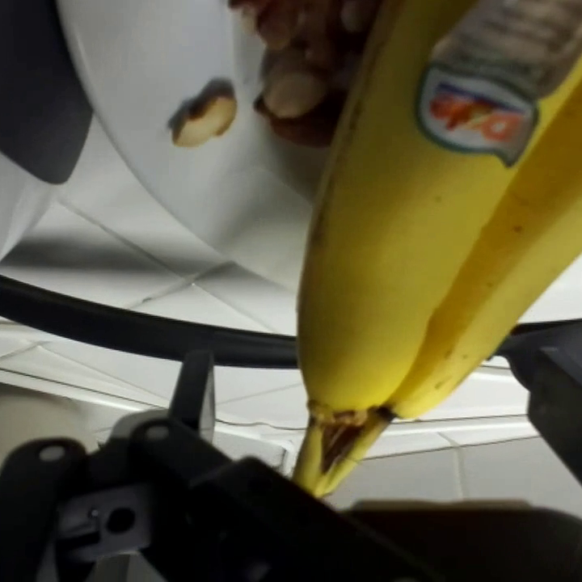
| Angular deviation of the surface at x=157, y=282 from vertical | 90° |
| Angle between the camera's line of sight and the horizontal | 31° |
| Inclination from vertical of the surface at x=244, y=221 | 75° |
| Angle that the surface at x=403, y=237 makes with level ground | 20° |
